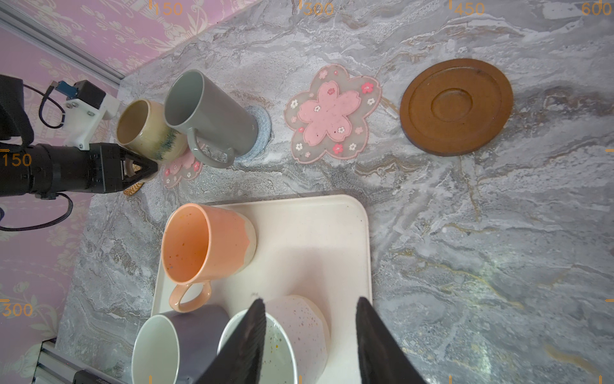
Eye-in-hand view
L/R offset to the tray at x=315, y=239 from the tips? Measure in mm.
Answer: Right 12 millimeters.
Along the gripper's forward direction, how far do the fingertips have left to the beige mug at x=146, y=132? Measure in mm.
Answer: 298 millimeters.
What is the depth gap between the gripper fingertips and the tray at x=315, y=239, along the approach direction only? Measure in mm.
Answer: 168 millimeters.
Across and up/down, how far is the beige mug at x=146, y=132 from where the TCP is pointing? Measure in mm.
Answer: Left 264 millimeters, up 2 millimeters.
